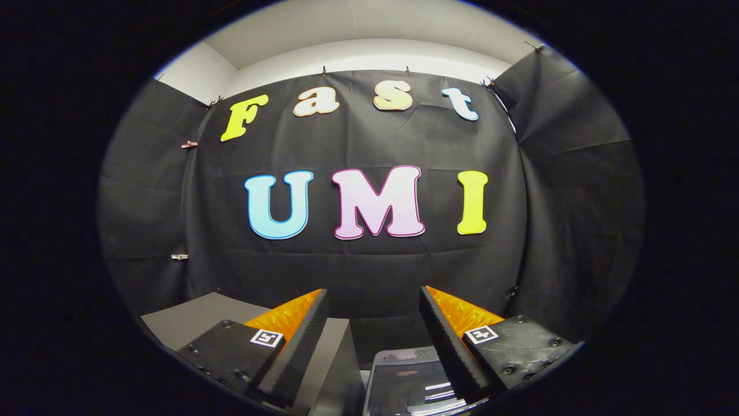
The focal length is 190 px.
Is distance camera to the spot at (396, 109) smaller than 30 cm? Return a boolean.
False

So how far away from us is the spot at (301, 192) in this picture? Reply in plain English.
Its depth is about 75.0 cm.

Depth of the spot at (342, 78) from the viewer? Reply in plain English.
76.6 cm from the camera.

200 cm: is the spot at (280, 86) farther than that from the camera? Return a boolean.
False

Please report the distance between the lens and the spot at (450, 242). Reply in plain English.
Roughly 75.1 cm from the viewpoint.

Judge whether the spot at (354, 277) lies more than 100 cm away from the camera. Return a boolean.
False

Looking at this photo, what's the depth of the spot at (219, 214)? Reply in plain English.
About 72.7 cm from the camera.

